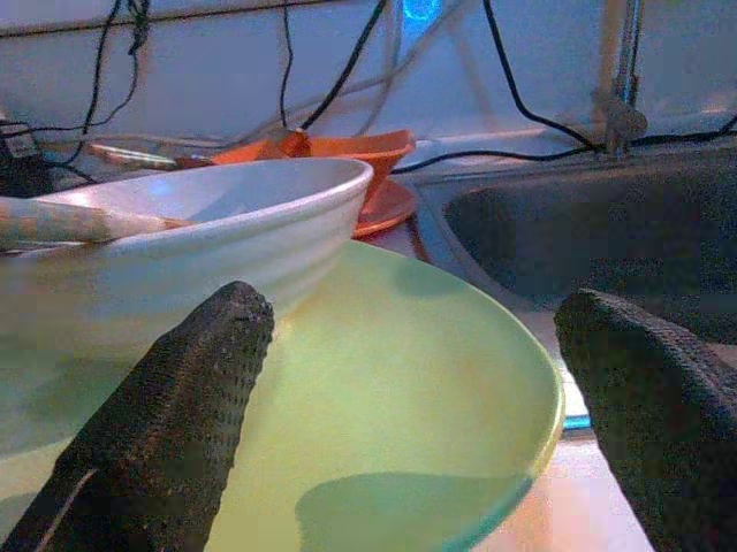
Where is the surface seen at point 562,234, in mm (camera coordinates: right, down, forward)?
(203, -48, 487)

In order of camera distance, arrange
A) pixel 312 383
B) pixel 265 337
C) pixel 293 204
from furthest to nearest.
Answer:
1. pixel 312 383
2. pixel 293 204
3. pixel 265 337

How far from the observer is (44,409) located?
0.157 m

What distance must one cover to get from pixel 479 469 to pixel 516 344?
0.052 meters

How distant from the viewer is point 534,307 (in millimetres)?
211

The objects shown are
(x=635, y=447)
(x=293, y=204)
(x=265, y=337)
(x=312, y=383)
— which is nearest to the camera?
(x=635, y=447)

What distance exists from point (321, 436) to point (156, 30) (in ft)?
1.676

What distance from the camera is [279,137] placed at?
51.5 cm

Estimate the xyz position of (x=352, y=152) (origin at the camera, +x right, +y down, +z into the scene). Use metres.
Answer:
(-0.015, -0.115, 0.419)

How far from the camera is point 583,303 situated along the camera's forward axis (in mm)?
93

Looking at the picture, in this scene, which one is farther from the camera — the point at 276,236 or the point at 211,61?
the point at 211,61

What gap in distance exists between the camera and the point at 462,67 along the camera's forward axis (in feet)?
1.668

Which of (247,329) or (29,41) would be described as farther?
(29,41)

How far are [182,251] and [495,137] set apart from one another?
1.608 feet

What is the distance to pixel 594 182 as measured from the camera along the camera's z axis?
47.5 cm

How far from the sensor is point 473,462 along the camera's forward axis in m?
0.118

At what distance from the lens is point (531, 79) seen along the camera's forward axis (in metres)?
0.515

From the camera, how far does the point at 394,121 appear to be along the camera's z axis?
0.533 meters

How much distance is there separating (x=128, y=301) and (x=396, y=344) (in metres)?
0.097

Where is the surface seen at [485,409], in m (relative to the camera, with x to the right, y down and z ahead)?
(0.034, 0.038, 0.135)

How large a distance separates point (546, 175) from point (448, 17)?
0.644ft

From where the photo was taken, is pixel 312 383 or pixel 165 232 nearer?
pixel 165 232

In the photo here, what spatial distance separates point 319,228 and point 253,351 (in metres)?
0.058
